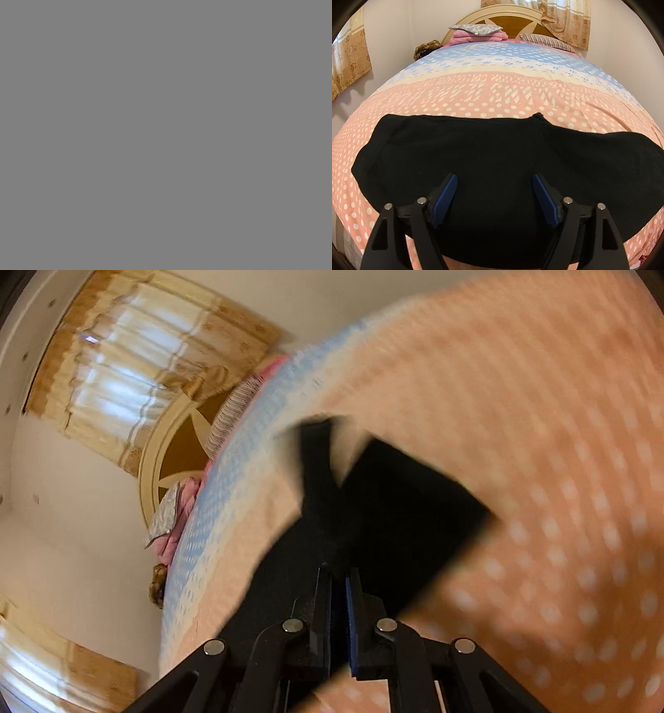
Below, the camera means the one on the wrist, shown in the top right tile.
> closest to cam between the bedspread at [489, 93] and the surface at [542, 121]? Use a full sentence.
Comparing the bedspread at [489, 93] and the surface at [542, 121], the smaller distance from the camera belongs to the surface at [542, 121].
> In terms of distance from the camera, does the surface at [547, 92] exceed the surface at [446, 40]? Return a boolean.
false
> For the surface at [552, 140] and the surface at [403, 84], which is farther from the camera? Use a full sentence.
For the surface at [552, 140] versus the surface at [403, 84], the deeper object is the surface at [403, 84].
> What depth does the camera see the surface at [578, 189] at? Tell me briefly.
The scene depth at the surface at [578, 189] is 98 millimeters.
